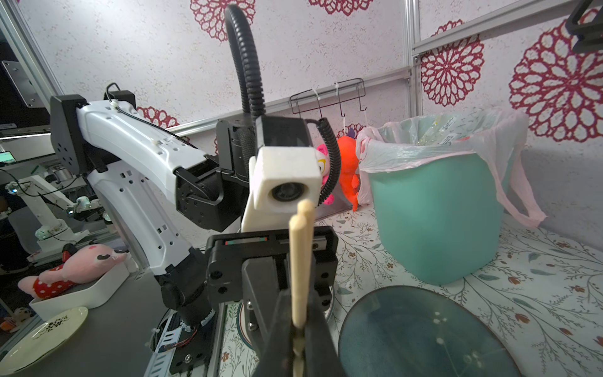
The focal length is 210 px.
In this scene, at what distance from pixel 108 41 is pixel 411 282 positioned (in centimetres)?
90.1

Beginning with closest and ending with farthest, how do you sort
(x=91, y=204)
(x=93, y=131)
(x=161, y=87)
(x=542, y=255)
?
(x=93, y=131) < (x=542, y=255) < (x=161, y=87) < (x=91, y=204)

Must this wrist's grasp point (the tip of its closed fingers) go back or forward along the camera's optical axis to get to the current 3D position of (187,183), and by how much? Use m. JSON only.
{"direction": "forward", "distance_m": 0.151}

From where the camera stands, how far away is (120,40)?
21.57 inches

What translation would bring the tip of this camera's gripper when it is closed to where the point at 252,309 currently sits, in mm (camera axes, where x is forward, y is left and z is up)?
(39, 30, -23)

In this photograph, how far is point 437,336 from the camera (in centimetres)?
31.6

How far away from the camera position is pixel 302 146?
110mm

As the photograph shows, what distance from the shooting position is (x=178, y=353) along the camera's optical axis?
39.0 centimetres

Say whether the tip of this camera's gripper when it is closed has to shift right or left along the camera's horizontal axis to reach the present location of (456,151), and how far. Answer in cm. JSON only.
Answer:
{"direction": "right", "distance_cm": 21.8}

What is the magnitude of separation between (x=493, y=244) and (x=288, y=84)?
622 millimetres

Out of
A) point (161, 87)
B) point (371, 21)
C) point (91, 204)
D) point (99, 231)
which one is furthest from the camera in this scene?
point (99, 231)

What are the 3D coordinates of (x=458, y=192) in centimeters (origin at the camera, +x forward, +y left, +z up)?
(31.8, -24.0, -1.1)

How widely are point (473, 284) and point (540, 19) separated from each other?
497 millimetres

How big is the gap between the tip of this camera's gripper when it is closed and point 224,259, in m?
0.07

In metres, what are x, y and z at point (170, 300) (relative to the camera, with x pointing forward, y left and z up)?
(0.389, 0.238, -0.199)

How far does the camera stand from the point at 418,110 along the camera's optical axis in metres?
0.75

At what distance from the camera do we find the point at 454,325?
1.046 ft

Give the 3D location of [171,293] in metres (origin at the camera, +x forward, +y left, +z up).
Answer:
(0.381, 0.233, -0.184)

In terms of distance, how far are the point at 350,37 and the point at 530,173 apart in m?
0.58

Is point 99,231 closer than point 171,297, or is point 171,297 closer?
point 171,297

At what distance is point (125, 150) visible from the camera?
0.28 meters

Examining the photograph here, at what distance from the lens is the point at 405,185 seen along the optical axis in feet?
1.15

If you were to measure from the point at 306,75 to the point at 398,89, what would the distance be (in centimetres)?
32.7

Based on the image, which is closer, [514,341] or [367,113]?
[514,341]

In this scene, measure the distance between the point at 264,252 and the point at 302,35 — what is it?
0.67 meters

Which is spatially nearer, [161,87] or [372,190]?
[372,190]

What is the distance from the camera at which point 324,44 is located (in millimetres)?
651
